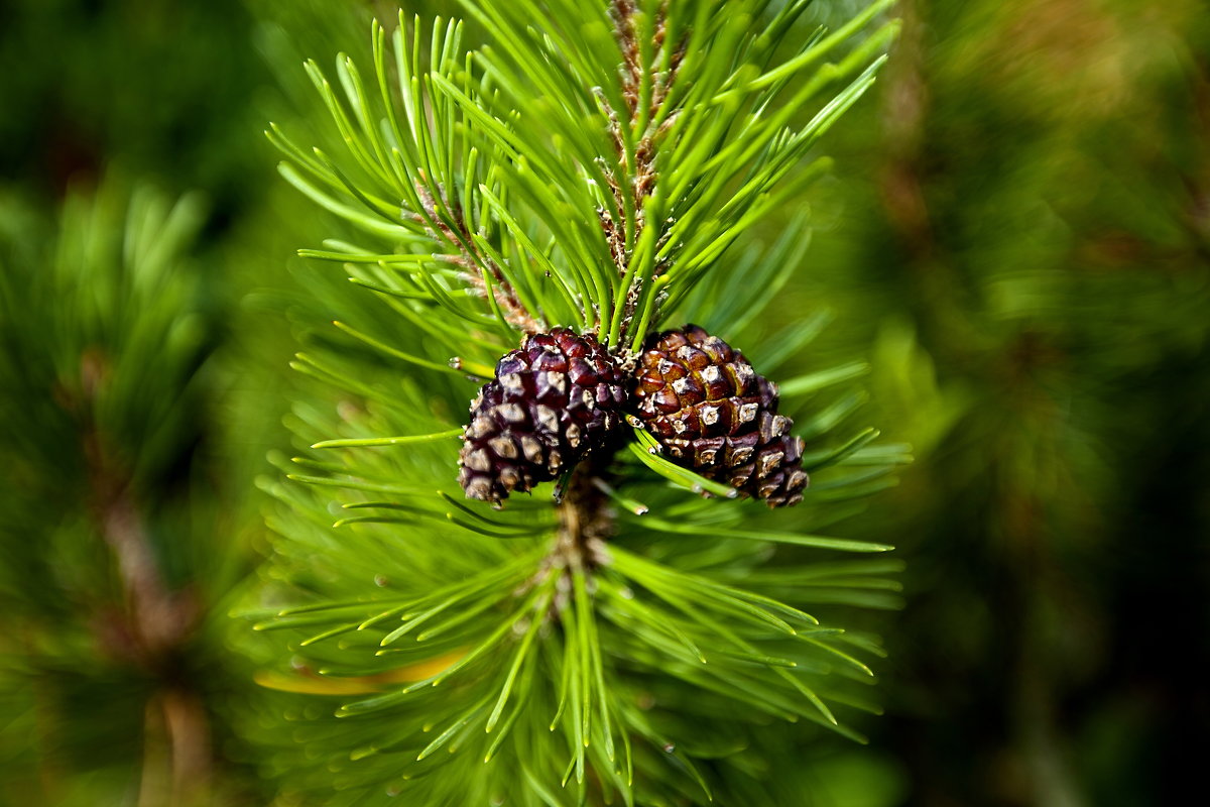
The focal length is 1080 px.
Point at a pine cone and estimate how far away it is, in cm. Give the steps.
Pixel: (719, 415)
Edges: (646, 343), (801, 499)
Size in the image = sqrt((801 - 646)^2 + (499 - 343)^2) = 220 px
Real size: about 3.5 cm
Depth = focal length * real size / size in the image = 1080 * 3.5 / 220 = 17.2 cm
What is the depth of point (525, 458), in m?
0.16
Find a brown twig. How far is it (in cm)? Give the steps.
Pixel: (476, 261)
Edges: (416, 183), (533, 333)
Size in the image = sqrt((533 - 416)^2 + (333 - 183)^2) = 190 px
Real size: about 3.3 cm
Depth = focal length * real size / size in the image = 1080 * 3.3 / 190 = 18.8 cm
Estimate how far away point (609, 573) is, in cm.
20.6
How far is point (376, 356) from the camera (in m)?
0.25
